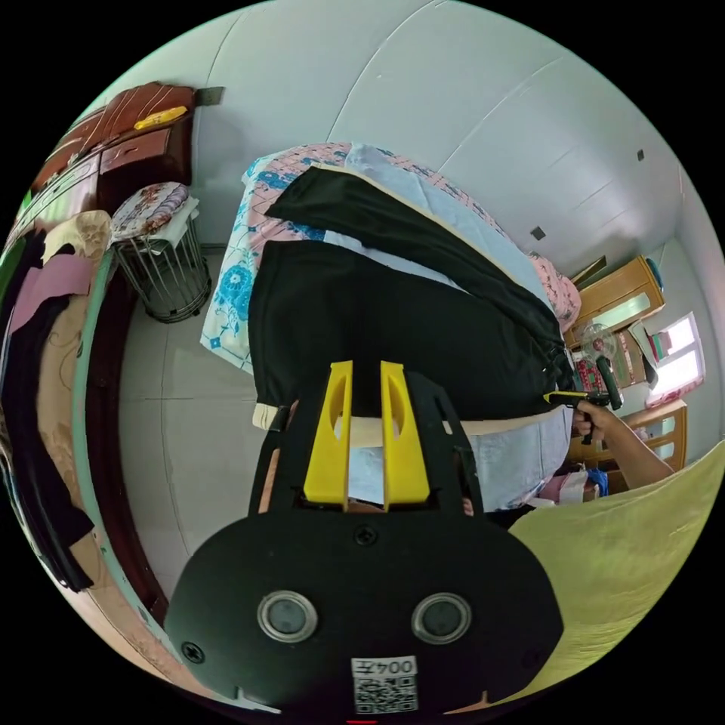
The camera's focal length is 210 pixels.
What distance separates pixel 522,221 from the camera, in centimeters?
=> 108.2
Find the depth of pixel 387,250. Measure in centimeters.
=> 41.4
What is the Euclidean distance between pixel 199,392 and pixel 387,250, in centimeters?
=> 115.3
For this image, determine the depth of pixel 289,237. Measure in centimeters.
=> 33.0
